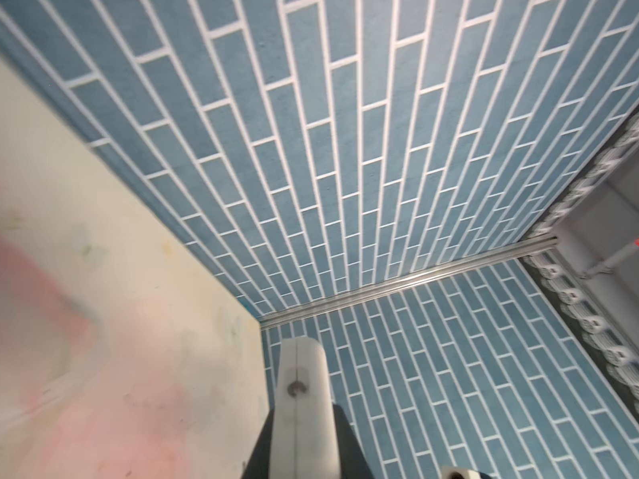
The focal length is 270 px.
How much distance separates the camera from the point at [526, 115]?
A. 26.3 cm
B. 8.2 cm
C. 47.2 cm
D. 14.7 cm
C
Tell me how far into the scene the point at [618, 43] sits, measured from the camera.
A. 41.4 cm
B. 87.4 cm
A
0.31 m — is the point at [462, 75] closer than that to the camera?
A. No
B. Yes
A
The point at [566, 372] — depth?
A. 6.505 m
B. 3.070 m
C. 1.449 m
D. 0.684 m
D
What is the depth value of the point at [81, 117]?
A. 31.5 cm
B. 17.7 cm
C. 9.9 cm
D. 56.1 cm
A
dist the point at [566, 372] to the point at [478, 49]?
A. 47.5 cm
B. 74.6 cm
B
